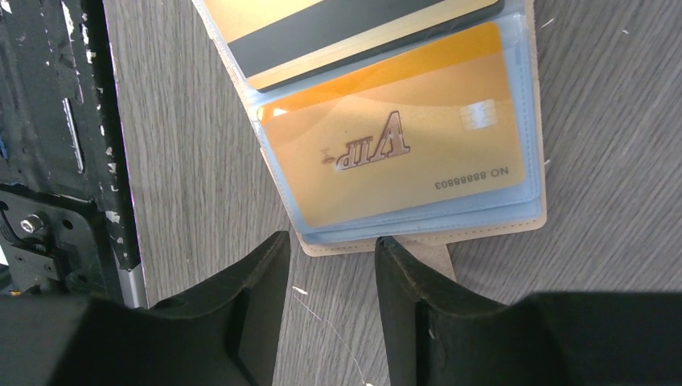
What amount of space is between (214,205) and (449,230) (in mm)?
109

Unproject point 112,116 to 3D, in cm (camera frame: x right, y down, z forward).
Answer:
(-10.4, -3.7, 15.9)

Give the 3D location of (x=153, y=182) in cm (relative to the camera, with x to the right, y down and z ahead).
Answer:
(-9.1, -0.7, 17.1)

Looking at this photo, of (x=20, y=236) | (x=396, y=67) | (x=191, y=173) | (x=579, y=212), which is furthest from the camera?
(x=20, y=236)

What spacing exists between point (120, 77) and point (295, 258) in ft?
0.368

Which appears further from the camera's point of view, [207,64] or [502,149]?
[207,64]

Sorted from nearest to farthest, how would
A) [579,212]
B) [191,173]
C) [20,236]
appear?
[579,212] → [191,173] → [20,236]

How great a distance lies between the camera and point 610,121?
0.114 metres

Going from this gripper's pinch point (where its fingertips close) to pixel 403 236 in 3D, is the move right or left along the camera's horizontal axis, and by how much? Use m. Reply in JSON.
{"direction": "right", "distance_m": 0.030}

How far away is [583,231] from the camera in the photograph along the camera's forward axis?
134 mm

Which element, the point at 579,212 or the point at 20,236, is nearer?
the point at 579,212

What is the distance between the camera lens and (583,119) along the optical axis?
0.116 meters

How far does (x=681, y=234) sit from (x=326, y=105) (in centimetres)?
13.8

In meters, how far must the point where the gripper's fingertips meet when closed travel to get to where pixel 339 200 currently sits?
0.021

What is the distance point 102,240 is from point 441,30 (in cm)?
20.3

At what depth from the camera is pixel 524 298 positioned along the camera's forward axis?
3.7cm

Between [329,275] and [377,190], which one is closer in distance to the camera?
[377,190]

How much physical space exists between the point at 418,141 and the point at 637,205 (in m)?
0.085

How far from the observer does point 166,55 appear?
0.138 m

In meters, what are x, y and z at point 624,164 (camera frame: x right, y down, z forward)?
(0.100, -0.011, 0.120)

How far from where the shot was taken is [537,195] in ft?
0.391

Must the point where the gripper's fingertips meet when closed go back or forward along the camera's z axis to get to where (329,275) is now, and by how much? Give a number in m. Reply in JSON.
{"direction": "forward", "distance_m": 0.025}

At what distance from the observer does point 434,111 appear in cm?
11.3

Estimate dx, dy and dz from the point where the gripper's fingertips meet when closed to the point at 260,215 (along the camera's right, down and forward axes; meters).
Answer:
(-0.033, -0.009, 0.016)

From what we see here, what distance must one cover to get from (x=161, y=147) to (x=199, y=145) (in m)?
0.021

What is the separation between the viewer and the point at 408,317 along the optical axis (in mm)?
78

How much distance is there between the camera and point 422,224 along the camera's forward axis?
13.5 centimetres
